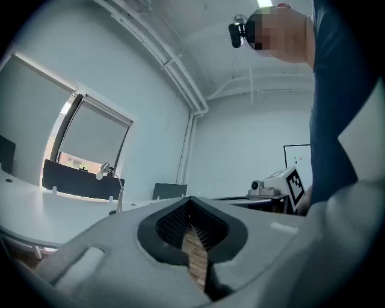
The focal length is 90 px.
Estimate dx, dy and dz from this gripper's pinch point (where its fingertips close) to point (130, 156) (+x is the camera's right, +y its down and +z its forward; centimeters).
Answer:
(-76.4, -1.1, 88.9)

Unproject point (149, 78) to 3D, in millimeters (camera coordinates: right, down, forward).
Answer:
(-695, -1223, 1153)

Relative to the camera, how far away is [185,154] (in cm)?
194.6

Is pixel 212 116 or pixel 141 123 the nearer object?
pixel 141 123

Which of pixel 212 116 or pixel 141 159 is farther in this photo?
pixel 212 116

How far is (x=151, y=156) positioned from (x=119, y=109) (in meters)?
0.761

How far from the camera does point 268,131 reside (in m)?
1.492

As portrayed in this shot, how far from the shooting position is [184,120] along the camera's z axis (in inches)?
80.56

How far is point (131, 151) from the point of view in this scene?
1008 mm

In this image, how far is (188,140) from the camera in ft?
6.756

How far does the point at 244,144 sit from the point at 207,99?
152.4 centimetres

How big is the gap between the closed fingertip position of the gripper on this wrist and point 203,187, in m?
1.767

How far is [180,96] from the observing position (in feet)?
6.124

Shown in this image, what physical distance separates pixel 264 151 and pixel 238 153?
0.502 meters

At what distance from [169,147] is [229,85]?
2.217m

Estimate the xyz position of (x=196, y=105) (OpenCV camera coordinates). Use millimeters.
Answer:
(116, -1139, 1987)

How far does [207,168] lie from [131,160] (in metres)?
1.366

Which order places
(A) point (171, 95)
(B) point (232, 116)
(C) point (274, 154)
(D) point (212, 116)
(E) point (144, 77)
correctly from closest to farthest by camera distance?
(E) point (144, 77) → (C) point (274, 154) → (A) point (171, 95) → (B) point (232, 116) → (D) point (212, 116)

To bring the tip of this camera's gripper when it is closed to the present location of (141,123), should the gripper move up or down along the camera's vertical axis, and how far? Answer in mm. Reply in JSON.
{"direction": "up", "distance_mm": 471}

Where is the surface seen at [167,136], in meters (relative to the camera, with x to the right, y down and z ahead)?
(-0.439, -0.294, 1.579)

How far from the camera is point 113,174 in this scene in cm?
96.0

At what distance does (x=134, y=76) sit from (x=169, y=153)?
137.0 cm

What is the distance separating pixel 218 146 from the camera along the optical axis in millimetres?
1878

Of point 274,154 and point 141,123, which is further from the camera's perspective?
point 274,154

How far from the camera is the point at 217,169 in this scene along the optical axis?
1.741m

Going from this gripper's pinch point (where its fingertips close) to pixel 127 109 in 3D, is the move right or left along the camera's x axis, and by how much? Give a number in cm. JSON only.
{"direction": "left", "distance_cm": 81.7}

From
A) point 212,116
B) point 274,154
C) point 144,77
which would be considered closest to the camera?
point 144,77
